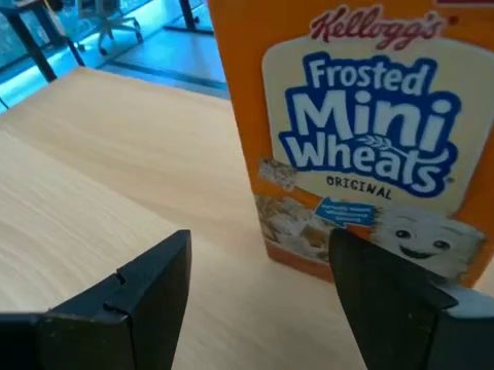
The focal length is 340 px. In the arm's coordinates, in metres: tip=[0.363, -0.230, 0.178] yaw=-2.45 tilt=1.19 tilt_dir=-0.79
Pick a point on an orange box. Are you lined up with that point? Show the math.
Orange box: pixel (394, 91)
Going straight down, the gripper lands at: (280, 301)
Gap right in the picture: about 0.035 m
Gap up in the picture: about -0.003 m
Picture right, in the arm's axes = (cos(yaw), sin(yaw)) = (cos(-2.45), sin(-2.45)) = (-0.770, -0.638)
Picture up, in the arm's axes = (-sin(yaw), cos(yaw)) = (0.638, -0.770)
Move = gap right * picture right + gap up * picture up = 0.035 * (-0.770, -0.638) + (-0.003) * (0.638, -0.770) = (-0.029, -0.020) m
New position = tip + move = (0.363, -0.230) + (-0.029, -0.020) = (0.334, -0.250) m
Distance to move = sqrt((-0.029)^2 + (-0.020)^2) = 0.035 m
Lined up (within 0.02 m)? 0.035 >= 0.02, so no
